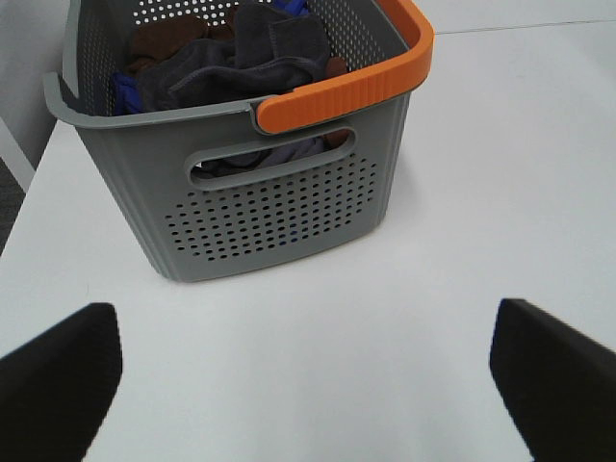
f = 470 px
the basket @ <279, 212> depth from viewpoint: 37.5 cm
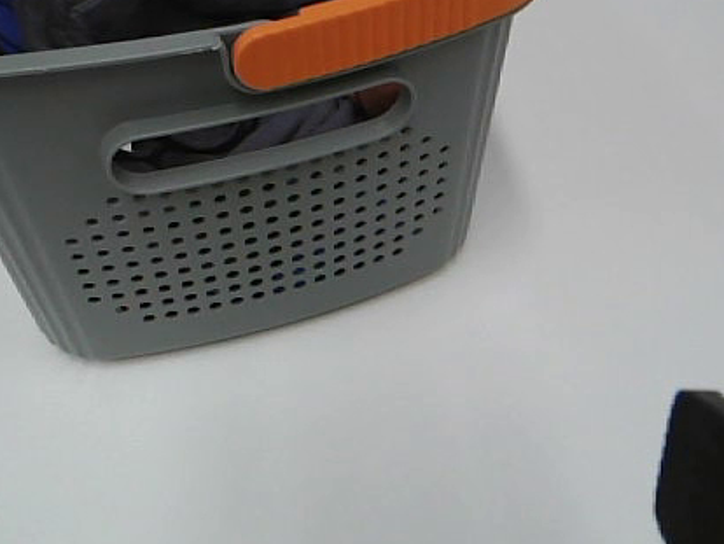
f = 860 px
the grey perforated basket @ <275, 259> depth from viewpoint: 38.9 cm
